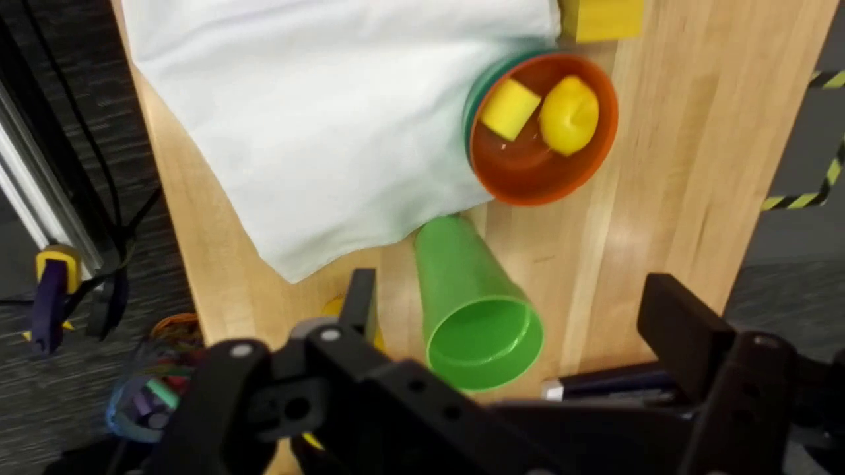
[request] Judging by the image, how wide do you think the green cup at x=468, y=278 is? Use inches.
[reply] 3.2 in
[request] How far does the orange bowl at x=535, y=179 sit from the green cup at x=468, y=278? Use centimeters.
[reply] 12.2 cm
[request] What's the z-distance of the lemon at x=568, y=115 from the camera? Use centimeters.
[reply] 37.9 cm
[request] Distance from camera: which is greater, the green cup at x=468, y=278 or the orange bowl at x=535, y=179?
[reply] the orange bowl
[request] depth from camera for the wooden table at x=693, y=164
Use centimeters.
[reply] 48.6 cm
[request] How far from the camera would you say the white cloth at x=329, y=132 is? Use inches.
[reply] 16.0 in
